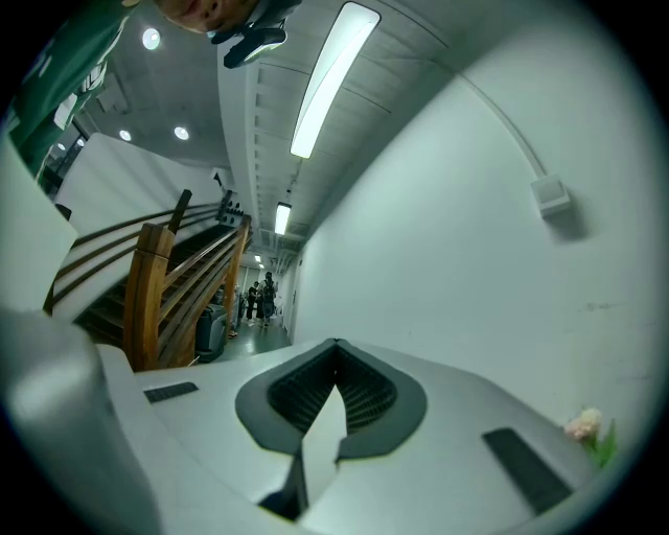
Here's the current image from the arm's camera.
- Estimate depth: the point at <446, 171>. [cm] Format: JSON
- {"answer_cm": 49.4}
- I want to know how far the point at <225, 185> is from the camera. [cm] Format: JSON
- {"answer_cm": 388.9}
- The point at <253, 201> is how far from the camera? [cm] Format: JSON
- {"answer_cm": 225.8}
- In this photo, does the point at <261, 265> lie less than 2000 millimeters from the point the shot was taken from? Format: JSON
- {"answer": false}
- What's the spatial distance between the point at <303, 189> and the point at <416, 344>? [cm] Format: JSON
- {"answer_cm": 230.0}
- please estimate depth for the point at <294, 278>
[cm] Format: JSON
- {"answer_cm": 381.7}
